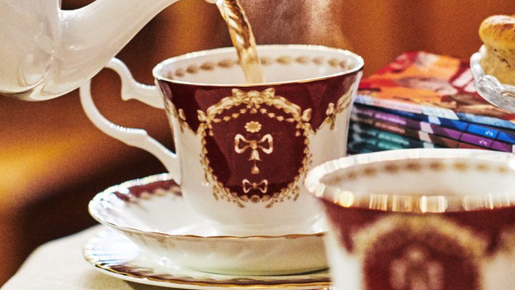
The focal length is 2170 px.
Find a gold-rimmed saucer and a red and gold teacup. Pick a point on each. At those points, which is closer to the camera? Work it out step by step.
Gold-rimmed saucer: at (183, 277), depth ~ 90.1 cm
Red and gold teacup: at (433, 256), depth ~ 73.8 cm
Depths: 73.8 < 90.1
Closer: red and gold teacup
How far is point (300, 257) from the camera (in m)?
0.91
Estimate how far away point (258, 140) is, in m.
0.92
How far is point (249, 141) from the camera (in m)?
0.92
